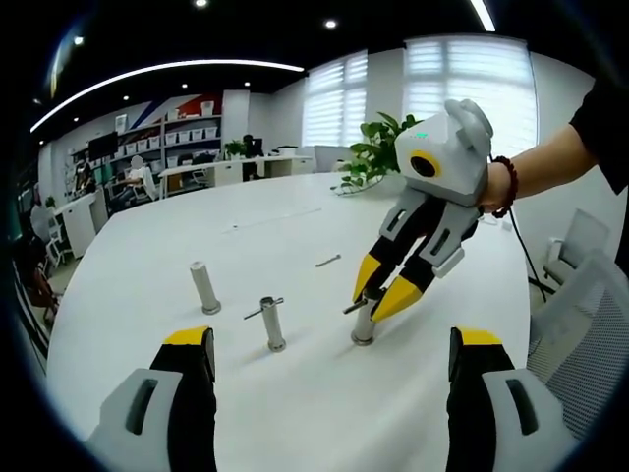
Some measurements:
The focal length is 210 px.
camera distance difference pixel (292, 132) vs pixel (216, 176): 198 cm.
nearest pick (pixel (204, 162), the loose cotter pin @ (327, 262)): The loose cotter pin @ (327, 262).
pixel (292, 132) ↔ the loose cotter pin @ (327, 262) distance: 493 cm.
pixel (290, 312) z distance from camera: 24 cm.
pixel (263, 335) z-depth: 20 cm.
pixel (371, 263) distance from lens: 19 cm.
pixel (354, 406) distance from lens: 13 cm.
